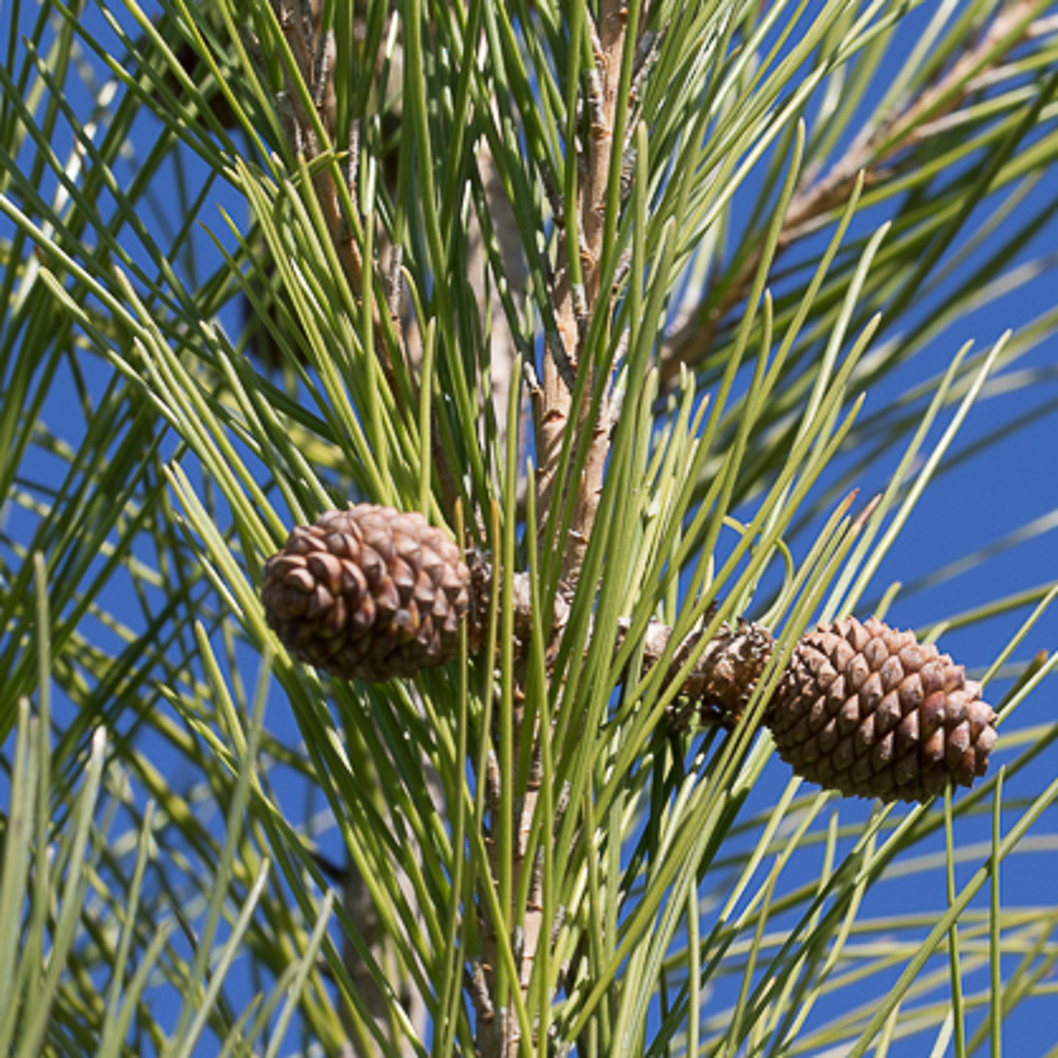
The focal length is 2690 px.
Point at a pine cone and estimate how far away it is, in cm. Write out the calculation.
Pixel: (879, 715)
Edges: (780, 684), (990, 747)
Span in the image = √((990 − 780)² + (747 − 684)²) = 219 px
Real span ≈ 4.2 cm
Depth = focal length × real span ÷ span in the image = 2690 × 4.2 ÷ 219 = 51.6 cm
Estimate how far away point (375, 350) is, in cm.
53.7
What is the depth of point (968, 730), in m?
0.52
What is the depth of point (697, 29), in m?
0.57
